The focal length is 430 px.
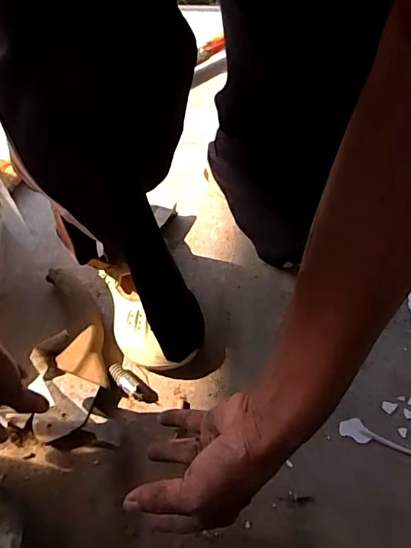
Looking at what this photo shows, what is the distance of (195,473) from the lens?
0.948ft

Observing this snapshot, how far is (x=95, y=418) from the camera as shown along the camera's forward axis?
484 millimetres

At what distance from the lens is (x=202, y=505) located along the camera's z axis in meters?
0.28

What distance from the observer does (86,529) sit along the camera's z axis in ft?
1.45

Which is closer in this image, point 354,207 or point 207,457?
point 354,207

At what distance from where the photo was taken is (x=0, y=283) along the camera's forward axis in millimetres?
600

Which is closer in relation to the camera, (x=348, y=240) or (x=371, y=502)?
(x=348, y=240)

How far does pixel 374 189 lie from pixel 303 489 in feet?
1.11

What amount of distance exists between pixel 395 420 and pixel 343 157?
34.9 centimetres

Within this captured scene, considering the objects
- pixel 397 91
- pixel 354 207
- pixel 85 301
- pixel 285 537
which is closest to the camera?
pixel 397 91

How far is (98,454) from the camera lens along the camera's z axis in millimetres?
481

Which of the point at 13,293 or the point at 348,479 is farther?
the point at 13,293

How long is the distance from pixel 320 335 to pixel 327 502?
26.9cm

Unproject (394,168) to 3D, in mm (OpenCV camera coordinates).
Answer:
(95, -53, 211)

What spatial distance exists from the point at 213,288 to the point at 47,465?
28.0cm

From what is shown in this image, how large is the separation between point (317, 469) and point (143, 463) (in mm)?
181

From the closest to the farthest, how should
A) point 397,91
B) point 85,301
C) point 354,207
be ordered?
point 397,91 → point 354,207 → point 85,301

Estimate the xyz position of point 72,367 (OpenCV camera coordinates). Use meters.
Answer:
(-0.153, 0.107, 0.511)

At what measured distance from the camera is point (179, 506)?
0.29 metres

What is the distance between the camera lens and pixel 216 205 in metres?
0.69

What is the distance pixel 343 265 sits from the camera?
0.776ft

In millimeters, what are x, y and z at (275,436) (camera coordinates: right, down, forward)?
(44, 100, 272)

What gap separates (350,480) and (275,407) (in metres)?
0.23
